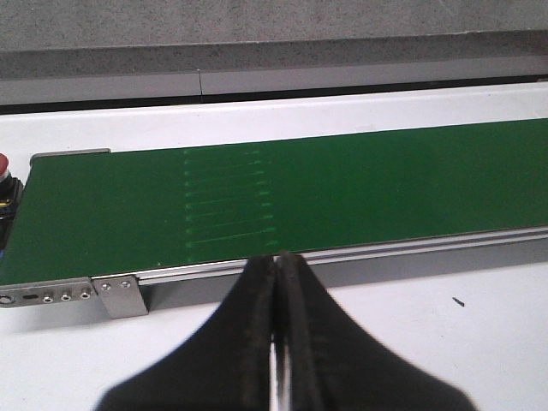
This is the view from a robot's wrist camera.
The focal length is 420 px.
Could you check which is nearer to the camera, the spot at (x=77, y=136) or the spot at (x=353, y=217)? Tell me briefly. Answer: The spot at (x=353, y=217) is closer.
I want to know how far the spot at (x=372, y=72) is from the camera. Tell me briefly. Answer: The camera is 620 mm from the spot at (x=372, y=72).
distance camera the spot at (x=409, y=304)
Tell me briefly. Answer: About 411 mm.
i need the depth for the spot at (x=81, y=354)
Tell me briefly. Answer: It's roughly 367 mm from the lens.
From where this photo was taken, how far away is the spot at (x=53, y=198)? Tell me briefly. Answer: Roughly 395 mm.
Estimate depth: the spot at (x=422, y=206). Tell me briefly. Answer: Close to 402 mm.
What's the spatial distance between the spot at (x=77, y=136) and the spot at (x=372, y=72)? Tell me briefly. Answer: My estimate is 419 mm.
